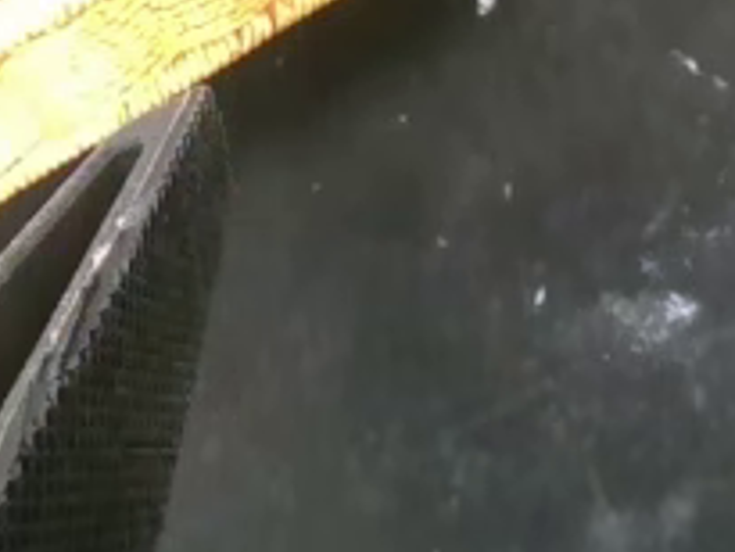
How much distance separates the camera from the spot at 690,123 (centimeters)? I'd estimate 29.0 centimeters.
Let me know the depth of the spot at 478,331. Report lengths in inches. 11.1 inches or so.
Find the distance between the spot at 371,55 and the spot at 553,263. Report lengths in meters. About 0.072 meters, straight-line.
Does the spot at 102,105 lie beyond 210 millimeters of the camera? Yes
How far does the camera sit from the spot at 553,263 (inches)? Estimated at 11.2 inches.
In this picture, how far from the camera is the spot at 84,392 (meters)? It's 0.092 meters away.
